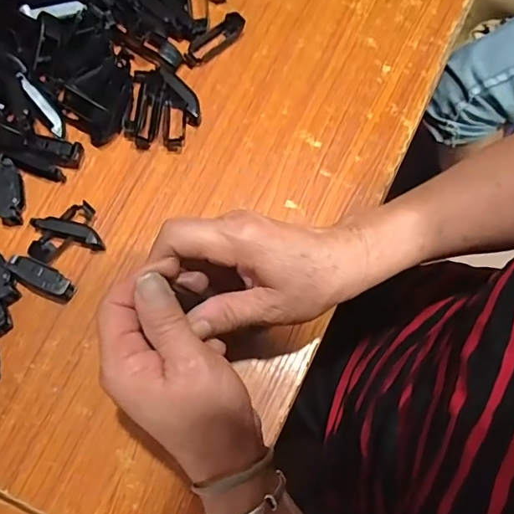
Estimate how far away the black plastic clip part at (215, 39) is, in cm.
40.1
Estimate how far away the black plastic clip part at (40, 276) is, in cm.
35.4
